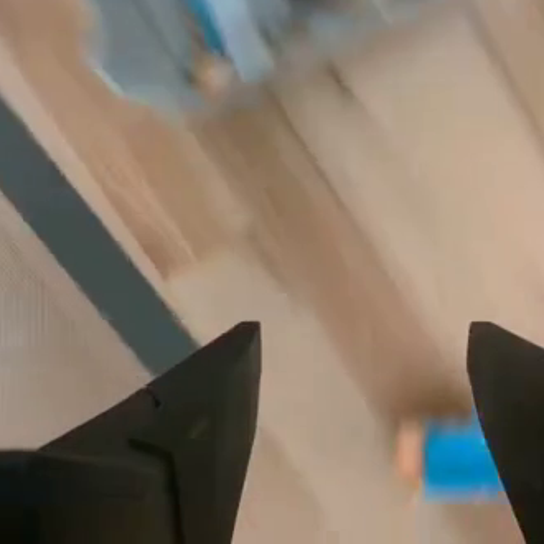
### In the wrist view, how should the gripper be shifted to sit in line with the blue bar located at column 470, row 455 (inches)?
right: 2.0, then down: 3.7

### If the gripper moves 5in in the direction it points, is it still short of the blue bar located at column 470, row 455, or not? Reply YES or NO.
NO.

